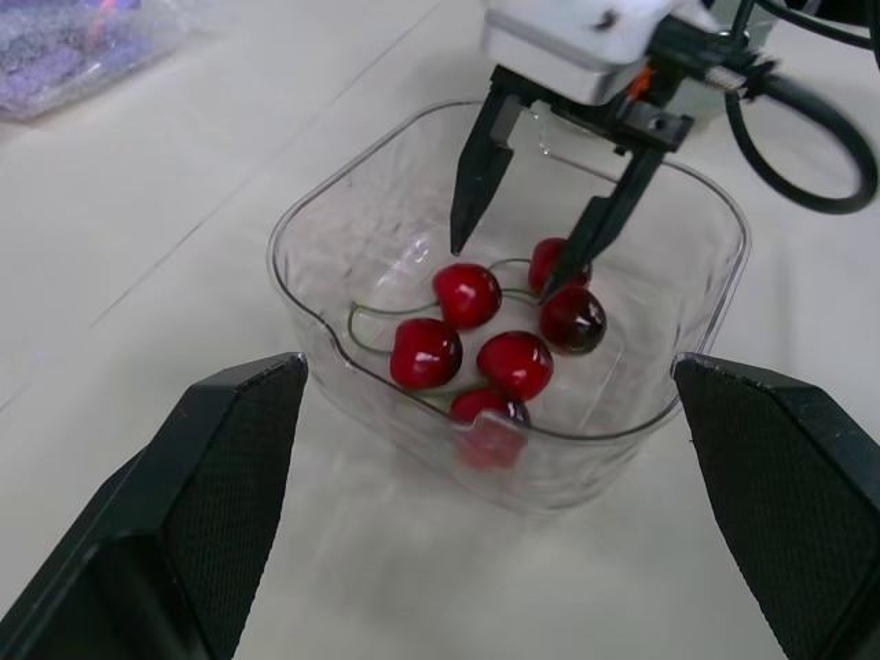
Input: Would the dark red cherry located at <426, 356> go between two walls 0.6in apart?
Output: no
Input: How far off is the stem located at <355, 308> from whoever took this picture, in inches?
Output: 10.3in
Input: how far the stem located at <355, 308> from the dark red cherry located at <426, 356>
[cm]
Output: 5.0cm
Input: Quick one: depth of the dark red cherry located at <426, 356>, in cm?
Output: 23.4cm
